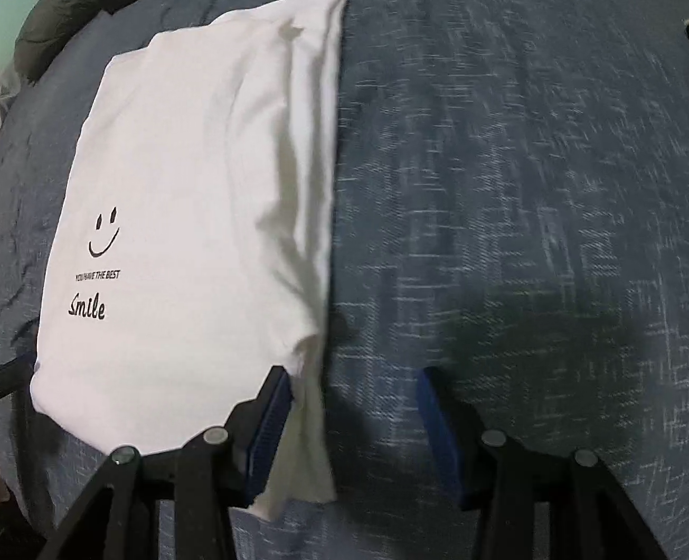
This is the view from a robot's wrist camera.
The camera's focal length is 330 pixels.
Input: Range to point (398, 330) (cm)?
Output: Looks like 12.2 cm.
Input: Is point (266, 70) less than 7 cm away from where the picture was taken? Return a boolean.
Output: False
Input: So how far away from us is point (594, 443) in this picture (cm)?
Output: It's 8.6 cm away.
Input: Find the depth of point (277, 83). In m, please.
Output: I'd say 0.159 m.
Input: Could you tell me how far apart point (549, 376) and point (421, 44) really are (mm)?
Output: Straight line: 187 mm.
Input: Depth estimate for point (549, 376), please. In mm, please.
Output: Its depth is about 100 mm.
